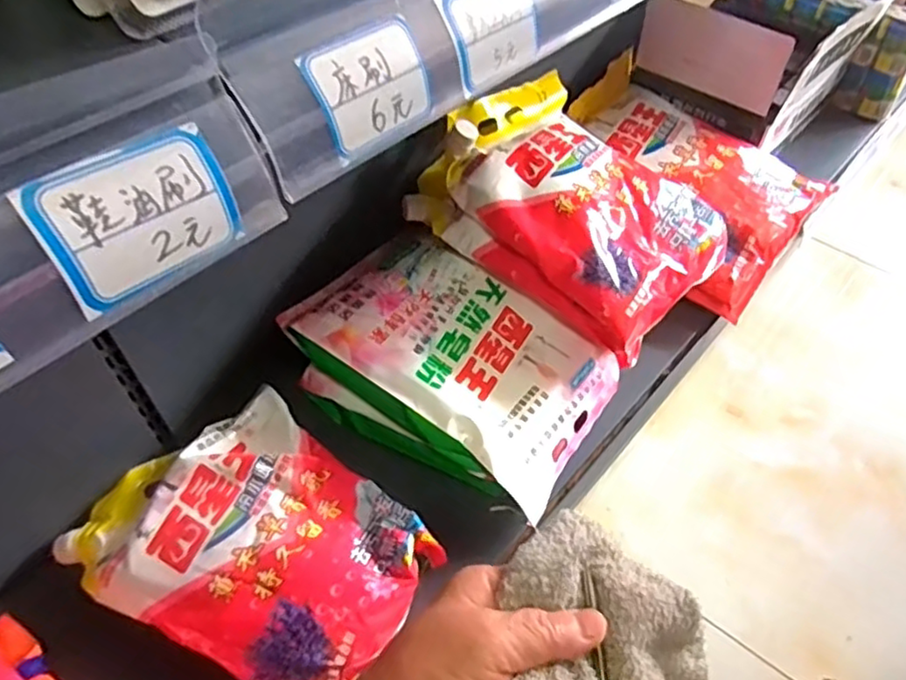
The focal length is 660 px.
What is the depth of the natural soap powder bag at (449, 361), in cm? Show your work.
Edge pixels: (279, 315), (545, 510)
Real span ≈ 37.2 cm
Span in the image = √((545 − 279)² + (510 − 315)²) = 330 px
Distance from the camera = focal length × real span / span in the image = 660 × 37.2 / 330 = 74.4 cm
